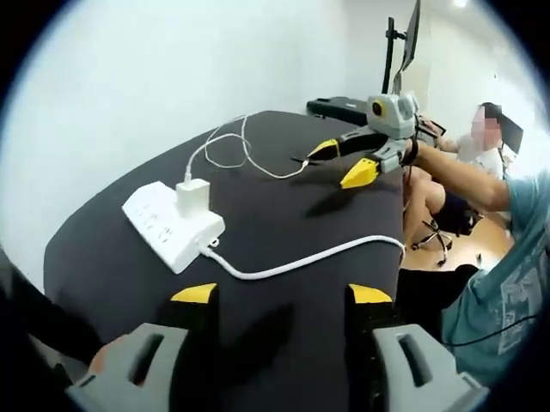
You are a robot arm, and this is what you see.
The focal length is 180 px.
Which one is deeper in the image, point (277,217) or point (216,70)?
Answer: Point (216,70), I'd say.
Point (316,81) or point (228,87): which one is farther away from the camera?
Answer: Point (316,81) sits farther back.
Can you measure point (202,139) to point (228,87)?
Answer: That's roughly 265 millimetres.
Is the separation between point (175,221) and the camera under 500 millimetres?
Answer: yep
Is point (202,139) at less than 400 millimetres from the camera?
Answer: nope
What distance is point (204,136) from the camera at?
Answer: Approximately 587 millimetres.
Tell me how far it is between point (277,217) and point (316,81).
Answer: Roughly 1445 millimetres.
